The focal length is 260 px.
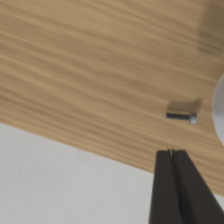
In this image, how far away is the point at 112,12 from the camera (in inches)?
6.01

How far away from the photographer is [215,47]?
15.2cm

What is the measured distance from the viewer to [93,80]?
0.544 ft

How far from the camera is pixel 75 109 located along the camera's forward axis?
0.564ft

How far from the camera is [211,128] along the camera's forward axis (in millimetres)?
167

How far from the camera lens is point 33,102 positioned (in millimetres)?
173
